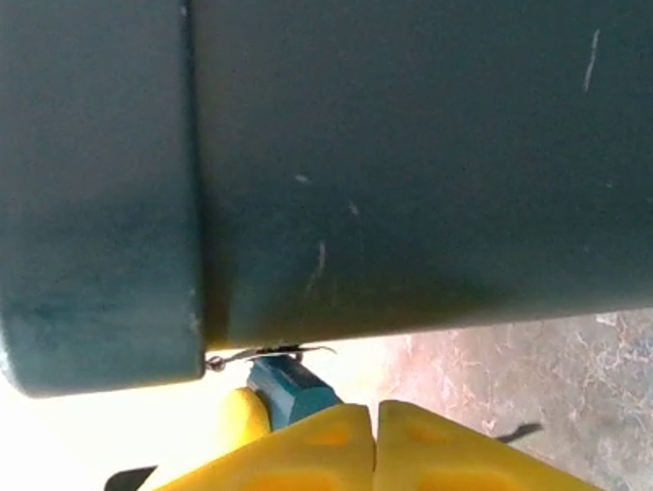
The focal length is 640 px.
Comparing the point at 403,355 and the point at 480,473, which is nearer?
the point at 480,473

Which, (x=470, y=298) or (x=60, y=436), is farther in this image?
(x=60, y=436)

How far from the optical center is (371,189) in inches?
2.43

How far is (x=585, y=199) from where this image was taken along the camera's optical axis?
0.213 feet

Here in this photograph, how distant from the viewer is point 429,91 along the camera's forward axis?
2.45 inches

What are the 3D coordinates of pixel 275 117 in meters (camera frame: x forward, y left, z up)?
(0.060, 0.005, 0.012)

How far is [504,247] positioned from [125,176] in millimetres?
37

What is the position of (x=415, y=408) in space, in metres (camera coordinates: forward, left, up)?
(0.088, -0.012, -0.022)

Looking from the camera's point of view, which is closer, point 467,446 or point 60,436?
point 467,446

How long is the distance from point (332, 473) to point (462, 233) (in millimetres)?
31

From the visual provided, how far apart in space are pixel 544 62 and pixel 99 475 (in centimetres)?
74.1

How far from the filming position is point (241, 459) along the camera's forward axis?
3.01 inches

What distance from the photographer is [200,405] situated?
2.442 ft

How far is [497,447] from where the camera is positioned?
0.076 meters

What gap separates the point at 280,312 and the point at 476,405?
0.190 metres

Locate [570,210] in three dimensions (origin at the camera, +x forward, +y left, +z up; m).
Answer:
(0.065, -0.026, 0.004)

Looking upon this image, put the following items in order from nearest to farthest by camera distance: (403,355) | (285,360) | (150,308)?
(150,308) → (285,360) → (403,355)

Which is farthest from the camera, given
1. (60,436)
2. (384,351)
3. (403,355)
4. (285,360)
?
(60,436)

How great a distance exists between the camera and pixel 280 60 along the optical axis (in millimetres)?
60

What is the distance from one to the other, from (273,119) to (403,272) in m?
0.020

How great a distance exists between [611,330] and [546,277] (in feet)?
0.285

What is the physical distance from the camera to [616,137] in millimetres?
66

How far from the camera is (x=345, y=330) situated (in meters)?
0.071
